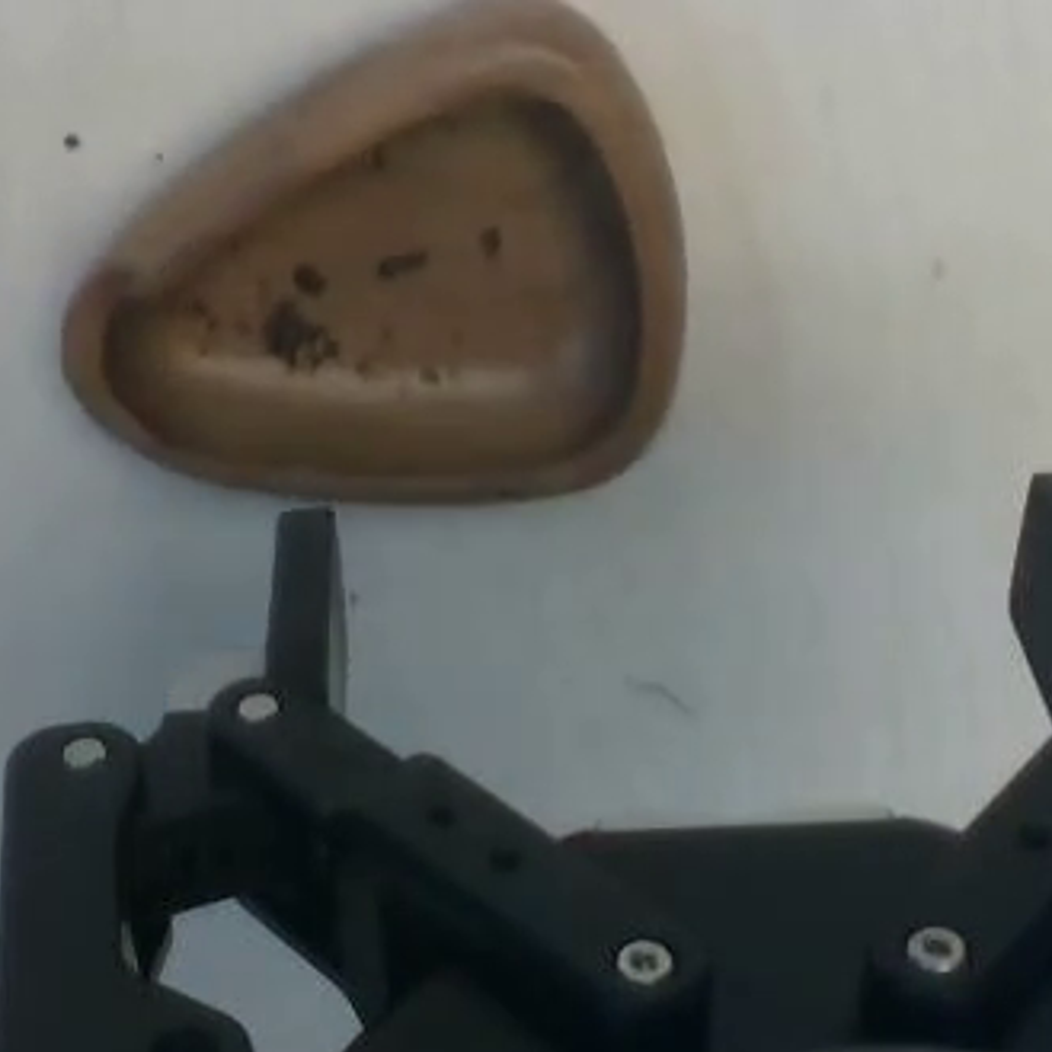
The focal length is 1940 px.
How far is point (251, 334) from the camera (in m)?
0.31
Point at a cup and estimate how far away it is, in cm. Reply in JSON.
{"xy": [391, 298], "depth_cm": 30.6}
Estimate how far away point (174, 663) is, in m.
0.35
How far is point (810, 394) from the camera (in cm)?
33.3
